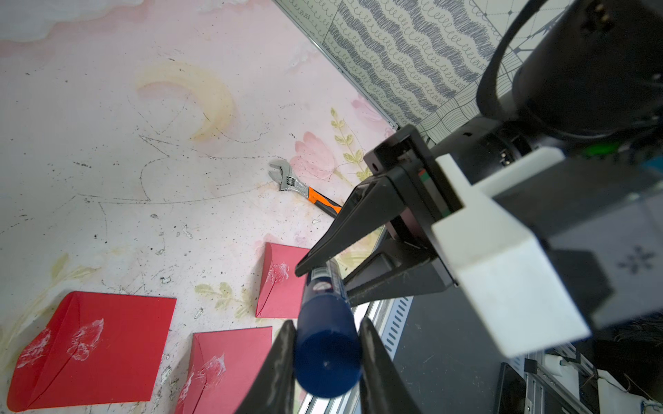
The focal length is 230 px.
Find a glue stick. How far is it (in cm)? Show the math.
Location: (328, 347)
Opposite edges: (297, 328), (355, 328)
Span in pixels = 355 - 297 = 58 px
Physical span ≈ 2.1 cm
Depth = focal length * physical span / span in pixels = 230 * 2.1 / 58 = 8.3 cm
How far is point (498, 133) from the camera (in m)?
0.140
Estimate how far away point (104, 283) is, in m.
0.297
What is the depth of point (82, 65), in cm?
35.4
